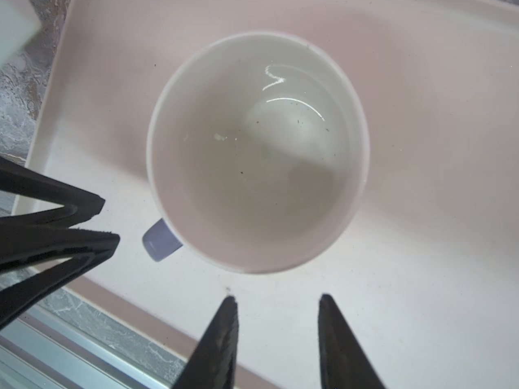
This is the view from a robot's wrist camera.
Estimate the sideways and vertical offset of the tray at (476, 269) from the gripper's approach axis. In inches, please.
Right 4.9 inches; down 1.9 inches.

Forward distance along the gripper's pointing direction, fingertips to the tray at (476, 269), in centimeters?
~5.8 centimeters.

